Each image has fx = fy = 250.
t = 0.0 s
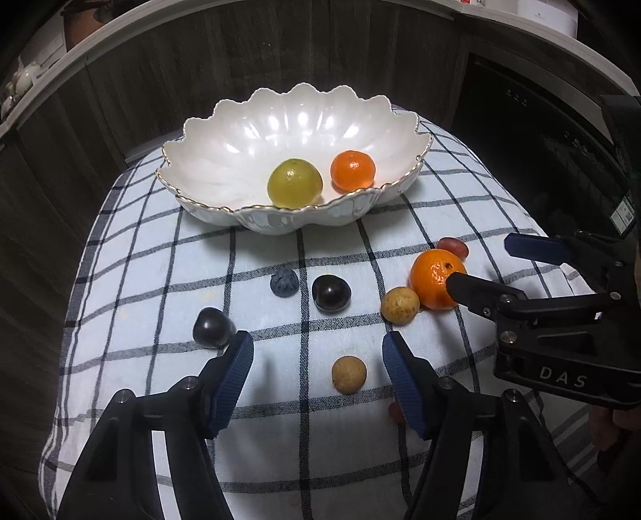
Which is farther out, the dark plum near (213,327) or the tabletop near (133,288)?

tabletop

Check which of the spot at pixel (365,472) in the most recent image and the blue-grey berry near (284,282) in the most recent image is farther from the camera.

blue-grey berry near (284,282) in the most recent image

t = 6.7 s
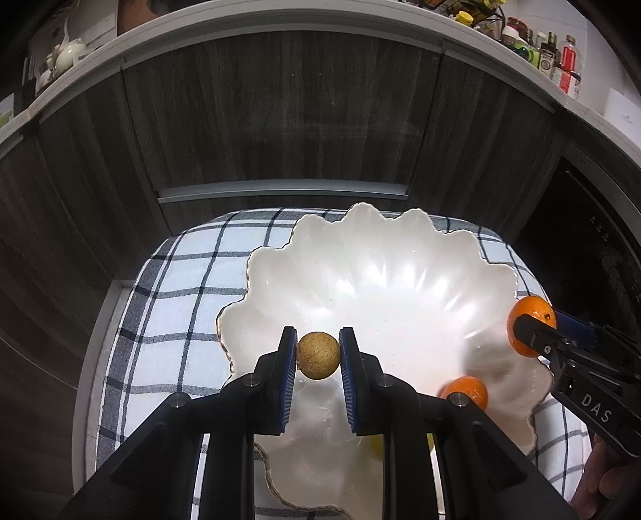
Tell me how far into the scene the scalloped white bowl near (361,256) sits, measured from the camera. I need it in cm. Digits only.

25.4

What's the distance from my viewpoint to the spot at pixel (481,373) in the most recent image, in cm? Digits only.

19.0

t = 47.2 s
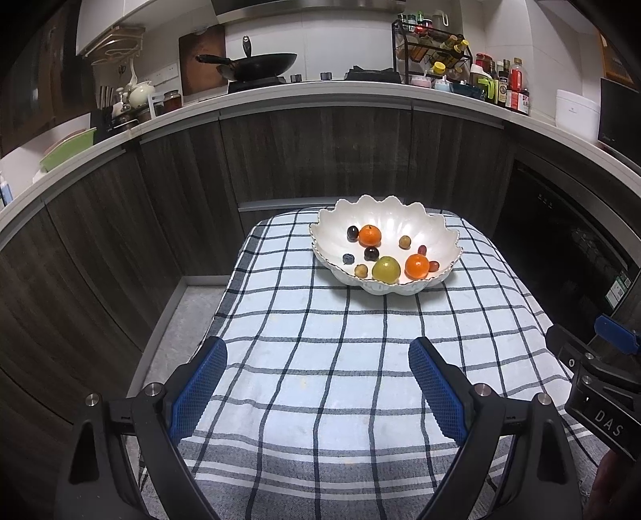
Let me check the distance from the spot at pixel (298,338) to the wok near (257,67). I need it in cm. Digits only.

91.2

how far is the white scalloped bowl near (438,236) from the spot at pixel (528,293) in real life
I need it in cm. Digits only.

23.1

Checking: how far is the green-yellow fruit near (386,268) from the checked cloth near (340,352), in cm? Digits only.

15.2

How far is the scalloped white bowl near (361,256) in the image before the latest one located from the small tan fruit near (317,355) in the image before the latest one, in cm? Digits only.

16.3

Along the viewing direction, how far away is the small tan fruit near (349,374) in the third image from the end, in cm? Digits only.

13.5

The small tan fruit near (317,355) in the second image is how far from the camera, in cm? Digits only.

10.7

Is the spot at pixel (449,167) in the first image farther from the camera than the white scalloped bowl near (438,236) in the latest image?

No.

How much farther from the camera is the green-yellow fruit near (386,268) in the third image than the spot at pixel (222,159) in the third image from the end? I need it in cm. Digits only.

11.3

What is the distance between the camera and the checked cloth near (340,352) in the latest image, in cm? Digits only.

32.5

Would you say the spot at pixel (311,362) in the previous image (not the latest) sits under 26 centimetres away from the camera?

Yes.

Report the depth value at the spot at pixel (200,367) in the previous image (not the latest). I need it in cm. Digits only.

19.6

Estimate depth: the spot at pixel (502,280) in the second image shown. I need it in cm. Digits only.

20.6

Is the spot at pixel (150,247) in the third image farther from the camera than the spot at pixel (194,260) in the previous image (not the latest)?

Yes.

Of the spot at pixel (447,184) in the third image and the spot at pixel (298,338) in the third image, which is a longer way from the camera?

spot at pixel (447,184) in the third image

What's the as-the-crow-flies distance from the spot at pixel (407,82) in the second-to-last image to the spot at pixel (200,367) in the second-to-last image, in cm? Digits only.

51.4

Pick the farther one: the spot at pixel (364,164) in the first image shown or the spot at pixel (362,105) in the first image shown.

spot at pixel (362,105) in the first image shown

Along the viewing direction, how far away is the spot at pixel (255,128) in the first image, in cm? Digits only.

29.8

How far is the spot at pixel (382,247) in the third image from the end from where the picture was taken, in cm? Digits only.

20.9

